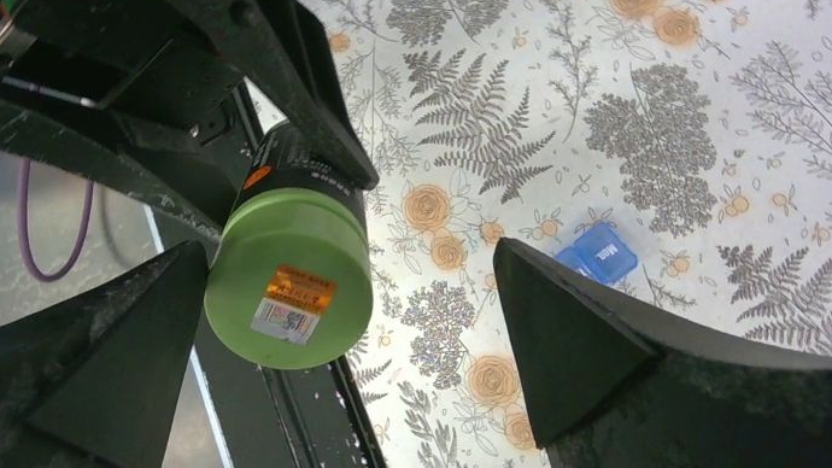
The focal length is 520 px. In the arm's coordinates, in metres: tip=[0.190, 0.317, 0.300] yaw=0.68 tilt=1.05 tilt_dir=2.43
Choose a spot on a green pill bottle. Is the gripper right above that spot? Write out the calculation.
Green pill bottle: at (289, 287)
Going straight down, the gripper lands at: (350, 248)
Gap right in the picture: about -0.017 m
Gap up in the picture: about -0.012 m
Picture right, in the arm's axes = (cos(yaw), sin(yaw)) = (cos(0.68), sin(0.68)) = (0.778, 0.629)
Picture up, in the arm's axes = (-sin(yaw), cos(yaw)) = (-0.629, 0.778)
Move = gap right * picture right + gap up * picture up = -0.017 * (0.778, 0.629) + (-0.012) * (-0.629, 0.778) = (-0.006, -0.020) m
Goal = tip + move = (0.190, 0.317) + (-0.006, -0.020) = (0.184, 0.297) m
Distance to move = sqrt((-0.006)^2 + (-0.020)^2) = 0.021 m
Lined up (within 0.02 m)? 0.021 >= 0.02, so no
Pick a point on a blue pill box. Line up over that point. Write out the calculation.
Blue pill box: at (598, 256)
Going straight down, the gripper lands at: (350, 248)
Gap right in the picture: about 0.100 m
Gap up in the picture: about 0.000 m
Picture right, in the arm's axes = (cos(yaw), sin(yaw)) = (cos(0.68), sin(0.68)) = (0.778, 0.629)
Picture up, in the arm's axes = (-sin(yaw), cos(yaw)) = (-0.629, 0.778)
Move = gap right * picture right + gap up * picture up = 0.100 * (0.778, 0.629) + 0.000 * (-0.629, 0.778) = (0.078, 0.063) m
Goal = tip + move = (0.190, 0.317) + (0.078, 0.063) = (0.268, 0.380) m
Distance to move = sqrt(0.078^2 + 0.063^2) = 0.100 m
Lined up already (within 0.02 m)? 0.100 >= 0.02, so no
